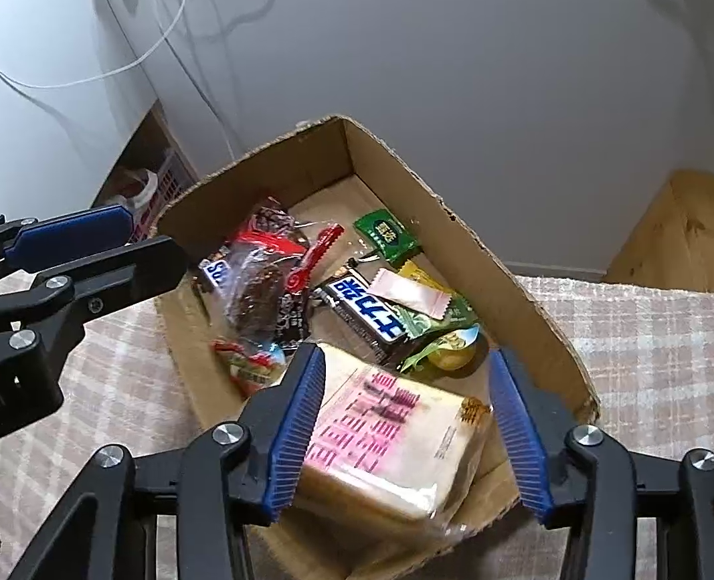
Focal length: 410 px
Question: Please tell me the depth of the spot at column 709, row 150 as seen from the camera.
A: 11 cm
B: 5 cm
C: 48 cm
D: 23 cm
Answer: C

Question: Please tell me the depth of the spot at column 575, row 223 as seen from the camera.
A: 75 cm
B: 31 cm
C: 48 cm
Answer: A

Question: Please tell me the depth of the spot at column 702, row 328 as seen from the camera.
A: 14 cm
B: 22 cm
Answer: B

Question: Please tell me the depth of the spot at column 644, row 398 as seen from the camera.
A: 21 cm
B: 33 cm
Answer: A

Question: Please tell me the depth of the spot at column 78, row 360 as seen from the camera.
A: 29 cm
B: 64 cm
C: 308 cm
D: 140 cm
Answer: A

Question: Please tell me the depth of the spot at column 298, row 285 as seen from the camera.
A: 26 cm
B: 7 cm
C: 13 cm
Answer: A

